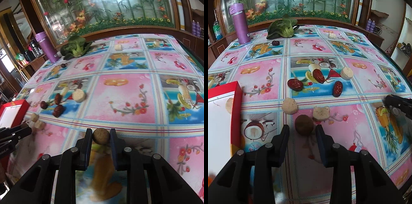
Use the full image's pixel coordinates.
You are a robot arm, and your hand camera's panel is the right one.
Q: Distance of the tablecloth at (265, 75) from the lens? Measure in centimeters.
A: Roughly 18.3 centimeters.
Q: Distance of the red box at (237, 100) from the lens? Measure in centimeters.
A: Roughly 12.6 centimeters.
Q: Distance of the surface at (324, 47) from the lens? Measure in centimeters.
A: Roughly 27.6 centimeters.
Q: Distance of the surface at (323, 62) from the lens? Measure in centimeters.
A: Roughly 21.9 centimeters.
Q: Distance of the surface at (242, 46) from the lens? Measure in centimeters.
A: Roughly 28.3 centimeters.
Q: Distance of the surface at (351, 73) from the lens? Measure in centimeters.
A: Roughly 18.7 centimeters.
